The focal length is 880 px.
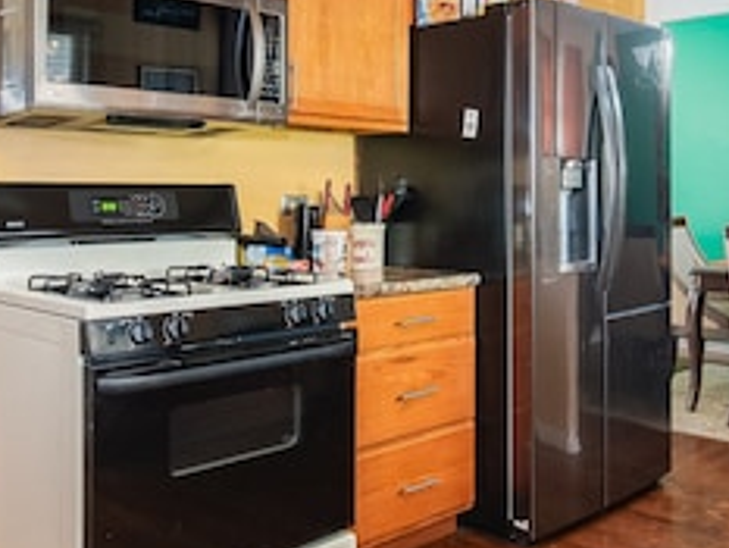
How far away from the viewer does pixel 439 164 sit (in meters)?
3.00

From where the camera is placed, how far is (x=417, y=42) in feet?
9.96

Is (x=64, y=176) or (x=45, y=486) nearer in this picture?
(x=45, y=486)

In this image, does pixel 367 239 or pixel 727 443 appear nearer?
pixel 367 239

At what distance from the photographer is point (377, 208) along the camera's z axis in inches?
117

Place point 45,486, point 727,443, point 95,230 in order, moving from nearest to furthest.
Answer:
1. point 45,486
2. point 95,230
3. point 727,443

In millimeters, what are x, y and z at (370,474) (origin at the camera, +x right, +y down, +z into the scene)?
(34, 560, 2662)

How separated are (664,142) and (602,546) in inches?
56.4

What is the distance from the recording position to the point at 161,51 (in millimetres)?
2399

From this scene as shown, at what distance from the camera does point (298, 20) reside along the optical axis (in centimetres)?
270

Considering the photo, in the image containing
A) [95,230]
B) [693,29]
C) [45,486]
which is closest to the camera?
[45,486]

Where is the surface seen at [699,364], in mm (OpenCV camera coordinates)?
(1783, 465, 4607)

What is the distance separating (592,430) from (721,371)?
2.83 meters

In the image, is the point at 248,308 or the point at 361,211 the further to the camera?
the point at 361,211

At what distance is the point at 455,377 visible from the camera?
9.40 ft

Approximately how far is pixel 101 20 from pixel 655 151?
1974mm

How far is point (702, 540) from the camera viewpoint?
9.44 feet

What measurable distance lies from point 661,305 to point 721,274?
1615 mm

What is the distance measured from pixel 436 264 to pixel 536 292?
41cm

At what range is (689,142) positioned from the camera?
23.1 ft

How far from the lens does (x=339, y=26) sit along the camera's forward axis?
281cm

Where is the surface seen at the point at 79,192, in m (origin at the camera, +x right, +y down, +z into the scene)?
(-0.77, -0.24, 2.53)

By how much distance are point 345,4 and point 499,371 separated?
1.29 metres
